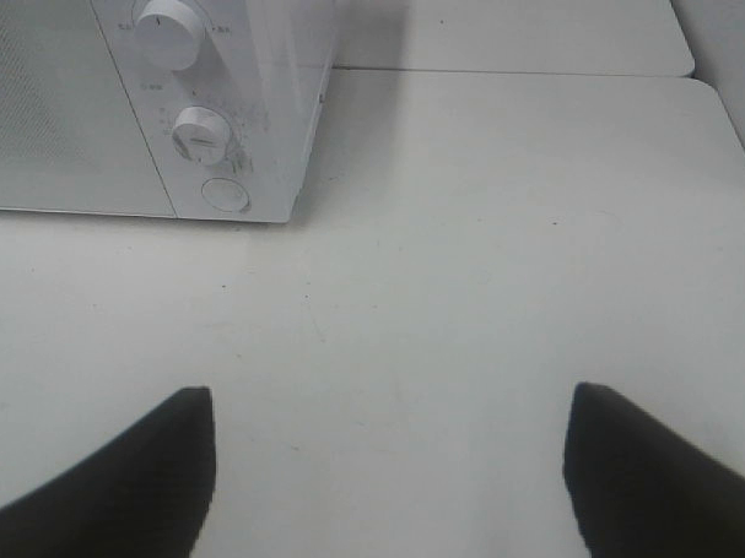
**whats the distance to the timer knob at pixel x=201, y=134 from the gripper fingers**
Looks like 33.4 centimetres.

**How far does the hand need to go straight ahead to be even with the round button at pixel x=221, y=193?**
Close to 36.3 centimetres.

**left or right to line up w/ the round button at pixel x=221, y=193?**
Confirmed: left.

